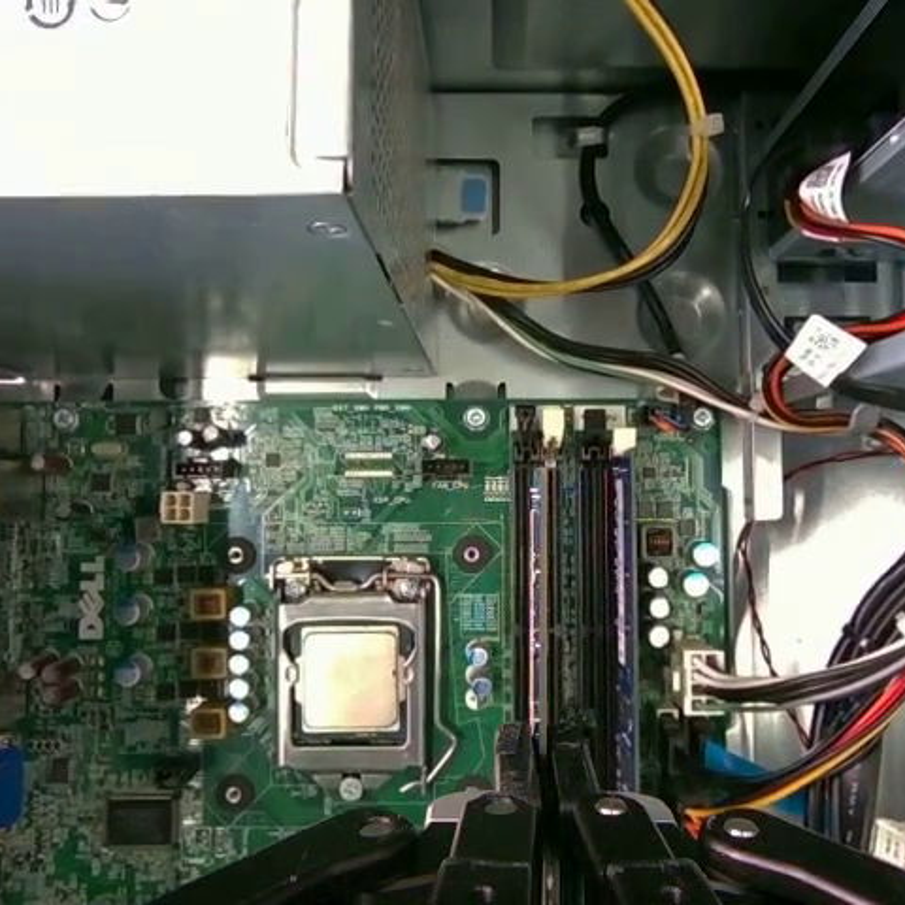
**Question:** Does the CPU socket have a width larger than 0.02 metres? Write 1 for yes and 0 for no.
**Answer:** 1

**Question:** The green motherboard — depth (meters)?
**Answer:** about 0.231 metres

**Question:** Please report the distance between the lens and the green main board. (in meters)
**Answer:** about 0.239 metres

